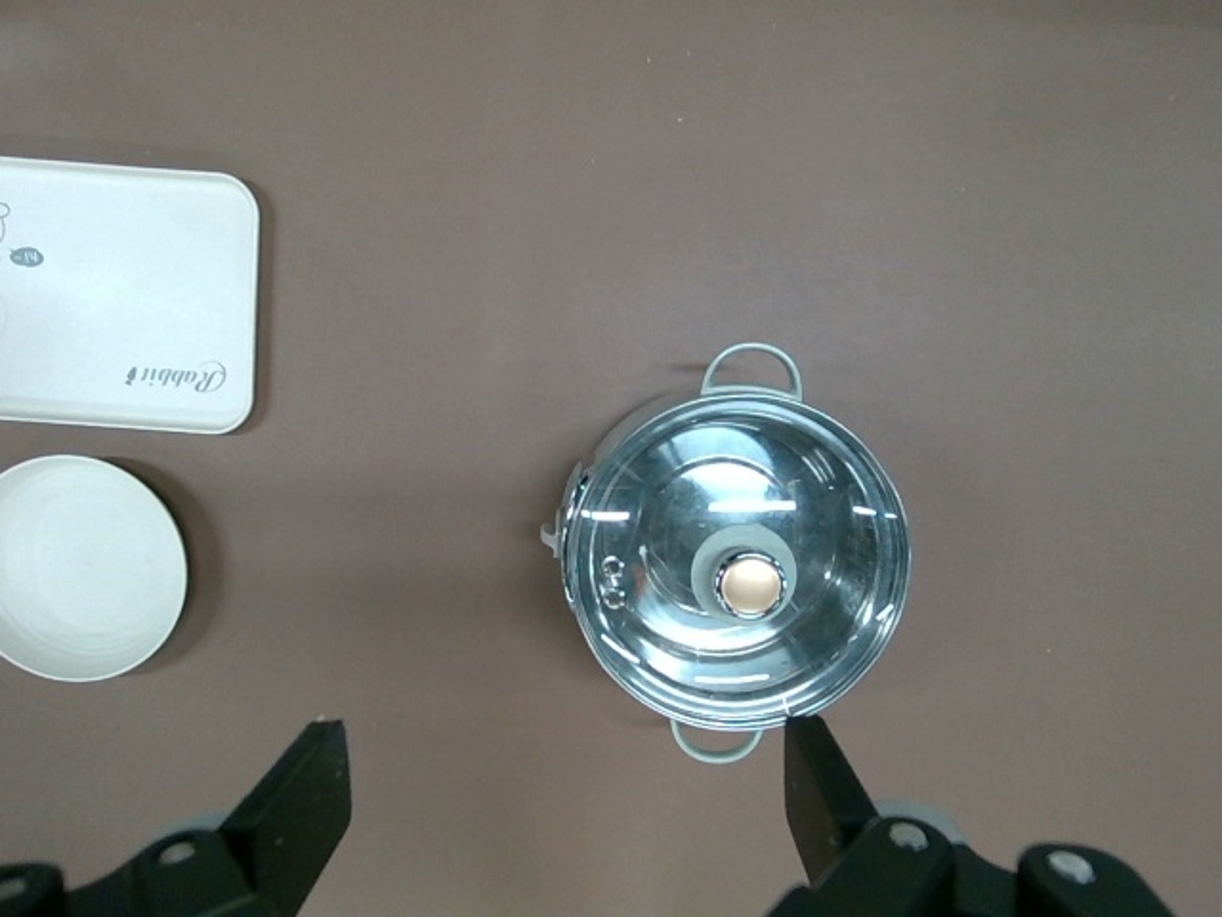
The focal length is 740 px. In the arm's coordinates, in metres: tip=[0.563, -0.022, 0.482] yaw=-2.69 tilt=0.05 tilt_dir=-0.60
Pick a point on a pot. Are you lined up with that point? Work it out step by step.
Pot: pixel (728, 539)
Where the gripper would land: (609, 505)
Error right in the picture ≈ 0.079 m
Error up in the picture ≈ -0.017 m
Picture right, in the arm's axes = (cos(yaw), sin(yaw)) = (cos(-2.69), sin(-2.69)) = (-0.900, -0.436)
Picture up, in the arm's axes = (-sin(yaw), cos(yaw)) = (0.436, -0.900)
Move = error right × picture right + error up × picture up = 0.079 × (-0.900, -0.436) + (-0.017) × (0.436, -0.900) = (-0.079, -0.019) m
Goal = tip + move = (0.563, -0.022) + (-0.079, -0.019) = (0.484, -0.041) m
Distance to move = √((-0.079)² + (-0.019)²) = 0.081 m
Lined up (within 0.02 m)? 0.081 ≥ 0.02, so no
